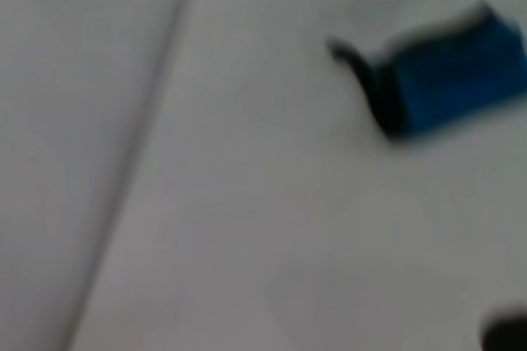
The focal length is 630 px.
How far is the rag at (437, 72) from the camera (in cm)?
45.9
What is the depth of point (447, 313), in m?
0.359
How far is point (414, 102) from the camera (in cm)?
46.6
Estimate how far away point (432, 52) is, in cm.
49.3
